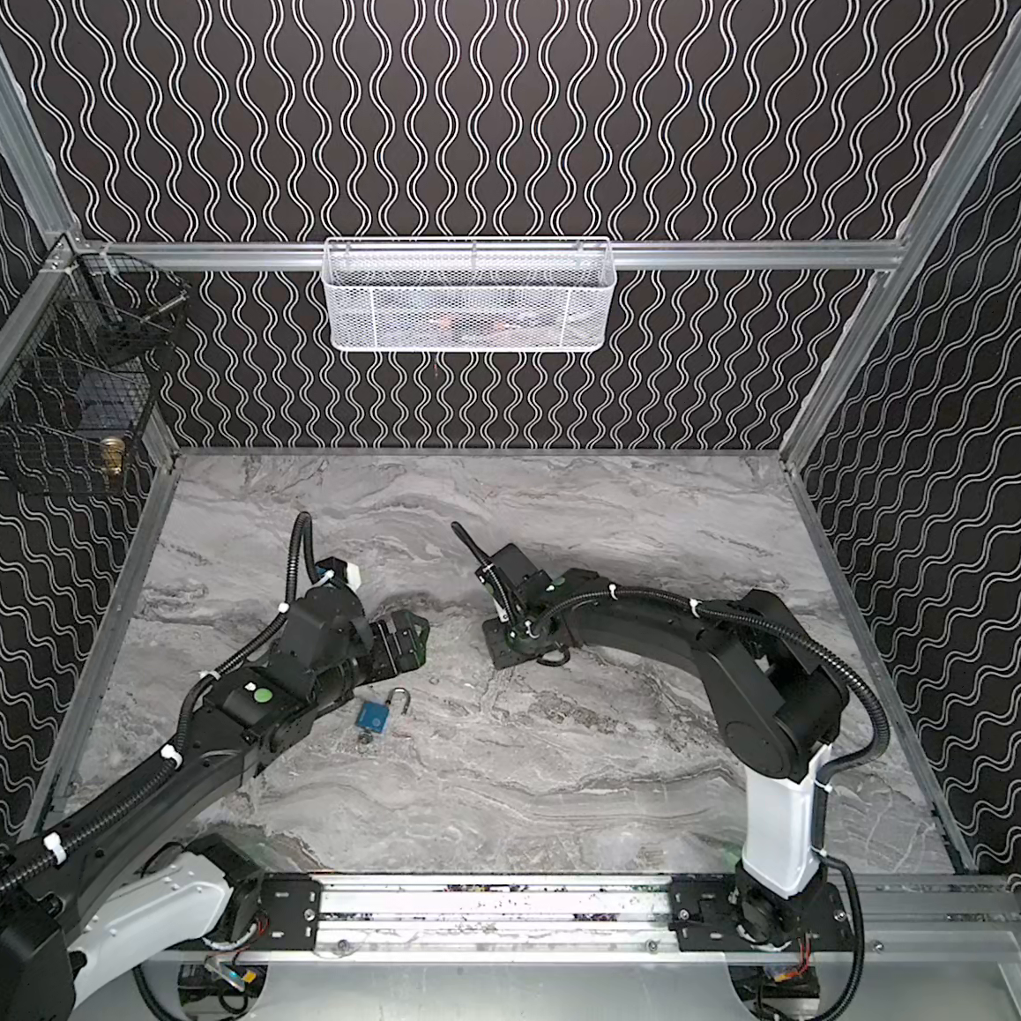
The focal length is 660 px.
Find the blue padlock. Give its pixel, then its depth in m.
(373, 717), 0.902 m
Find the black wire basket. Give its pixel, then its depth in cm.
(68, 412), 94.5 cm
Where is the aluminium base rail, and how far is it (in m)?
(308, 918), 0.751 m
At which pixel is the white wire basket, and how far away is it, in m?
(547, 301), 0.958 m
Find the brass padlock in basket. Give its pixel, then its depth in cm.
(114, 447), 82.6 cm
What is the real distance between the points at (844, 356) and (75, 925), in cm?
121.2
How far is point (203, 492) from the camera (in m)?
1.164
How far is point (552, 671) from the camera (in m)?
0.955
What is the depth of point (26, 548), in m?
0.858
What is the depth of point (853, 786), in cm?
85.4
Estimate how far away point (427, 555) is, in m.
1.077
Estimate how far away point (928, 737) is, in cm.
91.7
